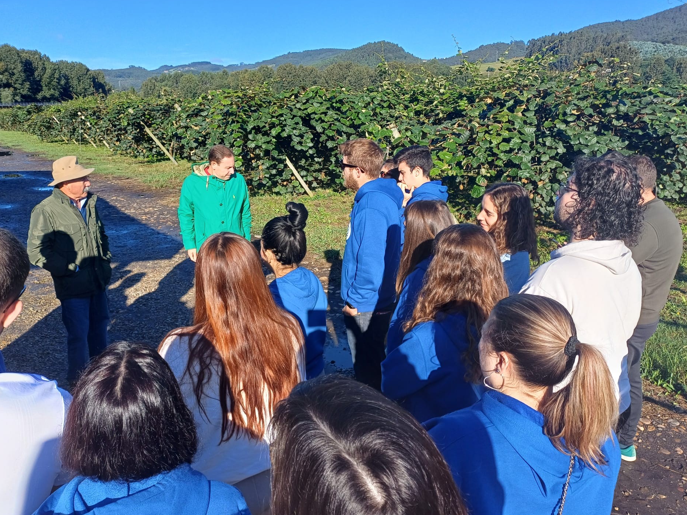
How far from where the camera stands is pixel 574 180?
2306mm

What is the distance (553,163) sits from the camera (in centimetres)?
678

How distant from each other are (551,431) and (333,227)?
729 cm

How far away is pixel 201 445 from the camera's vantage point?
6.28ft

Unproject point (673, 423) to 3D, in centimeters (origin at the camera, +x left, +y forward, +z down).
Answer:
(-236, 361, 119)

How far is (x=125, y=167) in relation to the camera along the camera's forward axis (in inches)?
693

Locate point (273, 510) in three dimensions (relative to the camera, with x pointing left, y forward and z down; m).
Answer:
(0.14, 1.05, 0.52)

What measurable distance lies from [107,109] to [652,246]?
2384 centimetres

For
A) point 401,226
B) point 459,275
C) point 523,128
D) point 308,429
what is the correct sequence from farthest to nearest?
point 523,128
point 401,226
point 459,275
point 308,429

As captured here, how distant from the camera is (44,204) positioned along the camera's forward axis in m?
3.70

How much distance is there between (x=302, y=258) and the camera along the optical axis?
9.27ft

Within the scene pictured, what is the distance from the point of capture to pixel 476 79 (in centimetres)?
845

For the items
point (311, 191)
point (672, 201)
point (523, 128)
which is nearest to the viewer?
point (523, 128)

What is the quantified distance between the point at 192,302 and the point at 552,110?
5334mm

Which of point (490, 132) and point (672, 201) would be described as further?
point (672, 201)

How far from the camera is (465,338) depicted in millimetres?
2123

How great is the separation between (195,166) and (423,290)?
3.05 m

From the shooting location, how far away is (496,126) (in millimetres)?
6930

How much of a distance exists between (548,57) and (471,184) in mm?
2274

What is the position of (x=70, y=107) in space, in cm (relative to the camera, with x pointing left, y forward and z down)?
(1424, 2667, -783)

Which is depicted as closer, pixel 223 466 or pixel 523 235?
pixel 223 466

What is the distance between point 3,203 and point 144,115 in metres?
7.21

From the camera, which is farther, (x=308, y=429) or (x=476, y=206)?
(x=476, y=206)
